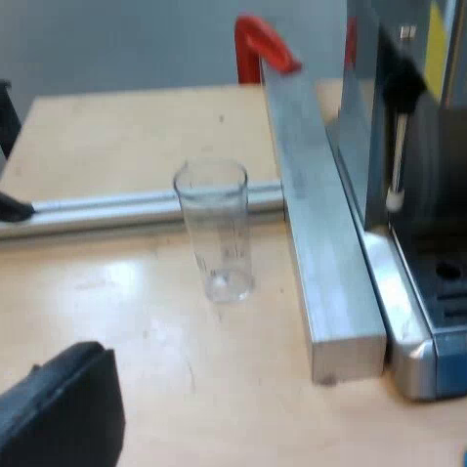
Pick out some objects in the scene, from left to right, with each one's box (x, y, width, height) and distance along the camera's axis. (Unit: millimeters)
clear drinking glass: [174, 158, 80, 145]; 447 mm
red clamp: [234, 15, 68, 69]; 742 mm
silver metal beam: [263, 64, 123, 320]; 396 mm

